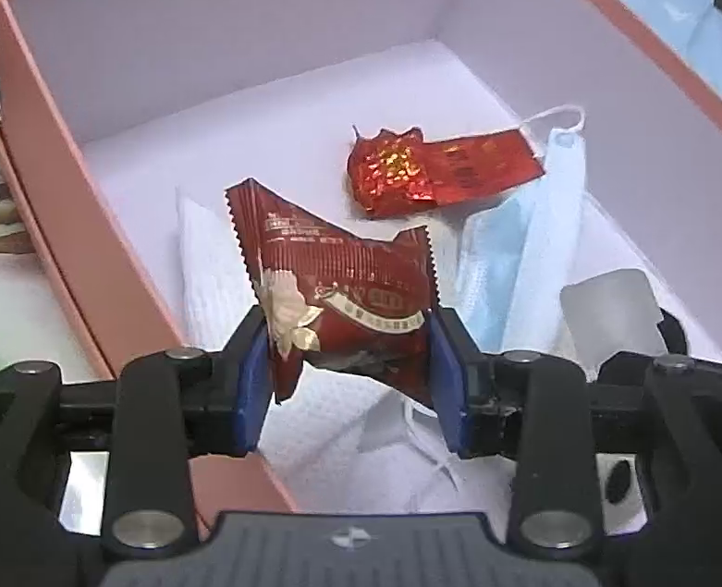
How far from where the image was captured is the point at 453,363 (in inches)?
4.82

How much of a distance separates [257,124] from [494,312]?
16.8 centimetres

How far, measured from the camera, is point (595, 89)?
385mm

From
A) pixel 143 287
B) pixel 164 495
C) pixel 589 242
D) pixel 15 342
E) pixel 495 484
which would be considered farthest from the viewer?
pixel 589 242

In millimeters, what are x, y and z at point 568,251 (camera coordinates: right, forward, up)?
(102, 331, 18)

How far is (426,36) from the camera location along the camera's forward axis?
45.5cm

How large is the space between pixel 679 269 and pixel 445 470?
201 millimetres

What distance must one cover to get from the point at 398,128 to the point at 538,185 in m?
0.101

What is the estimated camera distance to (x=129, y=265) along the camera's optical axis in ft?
0.602

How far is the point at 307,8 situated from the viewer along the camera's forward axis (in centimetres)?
35.6

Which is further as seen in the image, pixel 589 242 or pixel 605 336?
pixel 589 242

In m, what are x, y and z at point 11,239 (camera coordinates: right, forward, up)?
(-0.165, 0.298, 0.020)

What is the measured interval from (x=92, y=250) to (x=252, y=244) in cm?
9.1

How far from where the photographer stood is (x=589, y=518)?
6.8 cm

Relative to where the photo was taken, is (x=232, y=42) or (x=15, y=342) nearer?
(x=15, y=342)

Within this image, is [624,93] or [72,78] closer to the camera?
[72,78]

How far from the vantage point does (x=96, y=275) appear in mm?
220

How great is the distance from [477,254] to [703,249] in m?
0.143

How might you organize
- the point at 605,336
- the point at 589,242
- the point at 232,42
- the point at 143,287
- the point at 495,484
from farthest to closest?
the point at 589,242
the point at 232,42
the point at 495,484
the point at 605,336
the point at 143,287

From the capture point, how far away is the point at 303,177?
369 millimetres

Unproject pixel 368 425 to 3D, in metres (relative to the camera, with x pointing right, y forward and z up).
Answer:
(0.003, 0.297, -0.058)

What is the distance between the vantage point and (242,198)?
15.0 centimetres

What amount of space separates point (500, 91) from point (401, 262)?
33.1 centimetres
